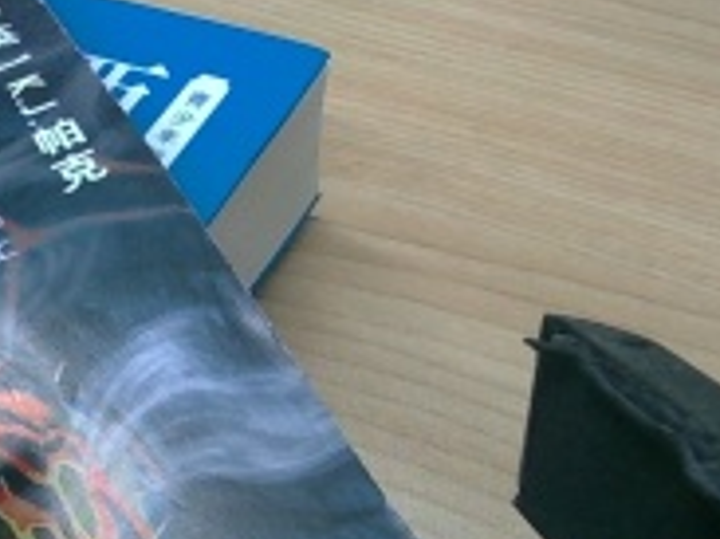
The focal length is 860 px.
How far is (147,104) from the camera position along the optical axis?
0.15 m

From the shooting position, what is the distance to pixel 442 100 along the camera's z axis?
21.7cm

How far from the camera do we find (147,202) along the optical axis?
0.11 metres

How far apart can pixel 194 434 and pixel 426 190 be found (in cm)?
12.0

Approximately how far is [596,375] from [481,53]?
15.6 cm

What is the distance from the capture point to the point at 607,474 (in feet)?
0.28

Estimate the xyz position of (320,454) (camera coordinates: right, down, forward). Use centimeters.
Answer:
(-0.4, 2.0, 9.1)

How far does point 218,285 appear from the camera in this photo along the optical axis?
0.10 m

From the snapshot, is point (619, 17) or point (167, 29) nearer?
point (167, 29)

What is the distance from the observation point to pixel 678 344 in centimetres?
17.5

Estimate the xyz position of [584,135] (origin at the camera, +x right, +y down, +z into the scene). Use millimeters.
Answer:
(49, -30, 209)

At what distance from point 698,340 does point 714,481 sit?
111mm

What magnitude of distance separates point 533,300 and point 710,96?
0.07 meters

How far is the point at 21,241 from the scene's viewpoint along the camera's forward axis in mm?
104

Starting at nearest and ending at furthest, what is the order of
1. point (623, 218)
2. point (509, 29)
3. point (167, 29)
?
point (167, 29) → point (623, 218) → point (509, 29)

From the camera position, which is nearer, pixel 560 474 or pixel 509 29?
pixel 560 474

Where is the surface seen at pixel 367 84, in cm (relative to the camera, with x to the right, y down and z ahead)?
(0.1, -4.6, 22.0)

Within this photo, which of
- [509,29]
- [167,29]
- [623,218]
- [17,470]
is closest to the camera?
[17,470]

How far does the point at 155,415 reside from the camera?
0.09 m

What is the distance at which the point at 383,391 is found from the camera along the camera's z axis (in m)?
0.17

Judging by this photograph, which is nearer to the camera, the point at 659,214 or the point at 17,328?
the point at 17,328

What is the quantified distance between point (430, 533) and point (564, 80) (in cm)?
12.1
